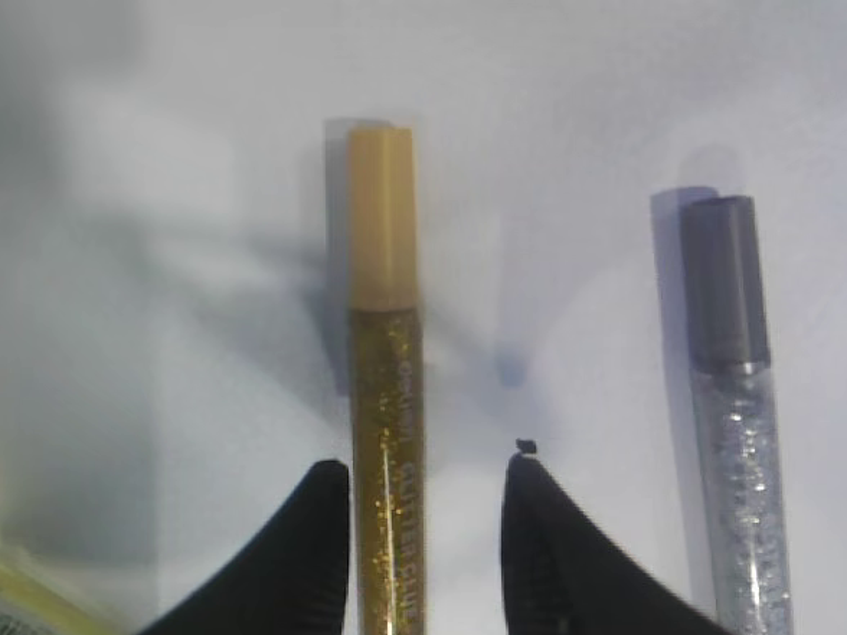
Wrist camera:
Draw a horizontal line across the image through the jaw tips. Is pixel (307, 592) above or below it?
Below
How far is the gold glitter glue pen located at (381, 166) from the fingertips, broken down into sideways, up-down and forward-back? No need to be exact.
Left: 1 centimeter, up: 5 centimeters, forward: 3 centimeters
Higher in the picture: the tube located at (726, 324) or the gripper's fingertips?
The tube located at (726, 324)
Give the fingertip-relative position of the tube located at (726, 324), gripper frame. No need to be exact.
Right: 6 centimeters, up: 2 centimeters, forward: 2 centimeters
